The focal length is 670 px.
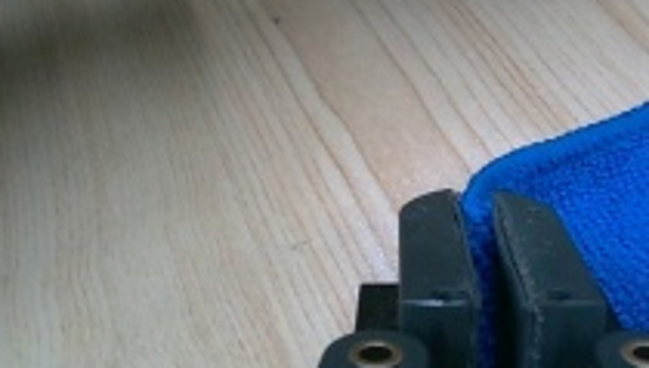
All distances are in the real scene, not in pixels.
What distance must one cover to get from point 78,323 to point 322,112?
66mm

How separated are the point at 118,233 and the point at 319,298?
0.155 ft

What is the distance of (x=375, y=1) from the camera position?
6.66 inches

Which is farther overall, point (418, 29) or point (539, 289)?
point (418, 29)

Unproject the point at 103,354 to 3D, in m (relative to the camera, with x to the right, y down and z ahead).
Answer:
(-0.041, 0.032, 0.131)

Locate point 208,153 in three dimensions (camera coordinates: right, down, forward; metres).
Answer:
(-0.025, -0.007, 0.153)

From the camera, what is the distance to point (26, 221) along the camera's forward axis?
154 mm

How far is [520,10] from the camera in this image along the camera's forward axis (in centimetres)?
15.7

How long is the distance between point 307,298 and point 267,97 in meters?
0.053

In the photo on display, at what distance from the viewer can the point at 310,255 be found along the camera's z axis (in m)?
0.132

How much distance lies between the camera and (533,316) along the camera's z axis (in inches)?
2.82

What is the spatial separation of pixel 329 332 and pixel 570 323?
0.059 meters

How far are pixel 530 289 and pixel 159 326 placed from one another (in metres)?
0.080

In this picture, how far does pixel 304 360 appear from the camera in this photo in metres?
0.120

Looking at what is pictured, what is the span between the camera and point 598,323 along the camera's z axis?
71 millimetres

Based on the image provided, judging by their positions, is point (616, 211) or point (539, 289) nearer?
point (539, 289)

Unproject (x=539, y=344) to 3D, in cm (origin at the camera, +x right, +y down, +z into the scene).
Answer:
(2.4, 1.8, 7.2)

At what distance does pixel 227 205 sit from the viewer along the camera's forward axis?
0.144 metres

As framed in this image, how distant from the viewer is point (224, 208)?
0.470 feet

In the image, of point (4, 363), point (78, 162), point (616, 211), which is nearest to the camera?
point (616, 211)

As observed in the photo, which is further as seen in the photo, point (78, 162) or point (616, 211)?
point (78, 162)

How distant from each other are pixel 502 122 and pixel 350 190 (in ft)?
0.116

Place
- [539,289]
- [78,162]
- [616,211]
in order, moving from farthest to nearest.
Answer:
1. [78,162]
2. [616,211]
3. [539,289]
